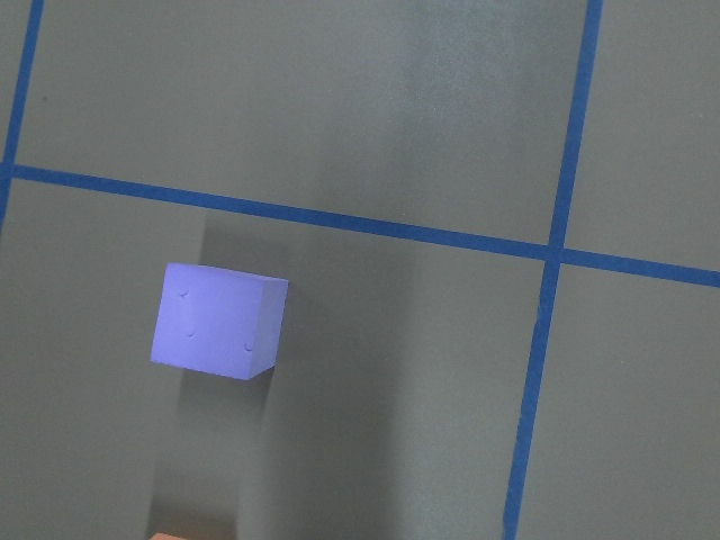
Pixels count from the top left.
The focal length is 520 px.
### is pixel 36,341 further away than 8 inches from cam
Yep

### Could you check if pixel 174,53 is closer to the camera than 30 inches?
Yep

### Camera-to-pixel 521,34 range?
Roughly 13.9 inches from the viewpoint.

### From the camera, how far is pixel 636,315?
Around 13.4 inches.

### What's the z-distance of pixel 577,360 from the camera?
Looks like 13.5 inches.

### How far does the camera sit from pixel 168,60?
Pixel 168,60 sits about 14.9 inches away.

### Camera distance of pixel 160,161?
14.9 inches.

